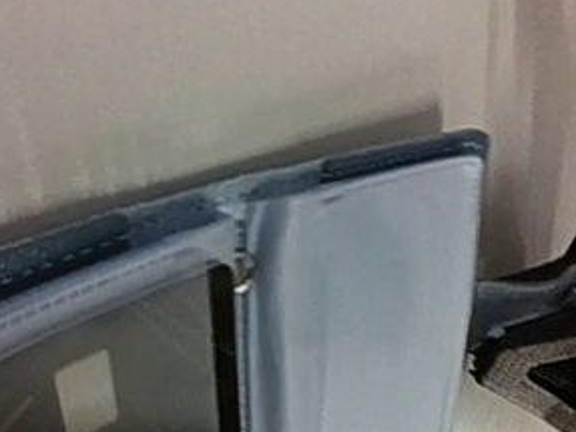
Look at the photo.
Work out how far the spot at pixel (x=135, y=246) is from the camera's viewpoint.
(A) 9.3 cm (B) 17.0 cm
A
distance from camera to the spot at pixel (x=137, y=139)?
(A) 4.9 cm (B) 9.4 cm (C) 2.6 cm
B
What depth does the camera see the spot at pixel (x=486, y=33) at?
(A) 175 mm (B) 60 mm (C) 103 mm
A
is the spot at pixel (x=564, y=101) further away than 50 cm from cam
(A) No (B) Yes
A
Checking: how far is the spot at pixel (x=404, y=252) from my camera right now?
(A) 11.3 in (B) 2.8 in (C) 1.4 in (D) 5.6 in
D
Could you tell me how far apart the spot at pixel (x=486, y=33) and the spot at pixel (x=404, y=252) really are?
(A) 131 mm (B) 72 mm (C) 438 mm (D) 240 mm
B
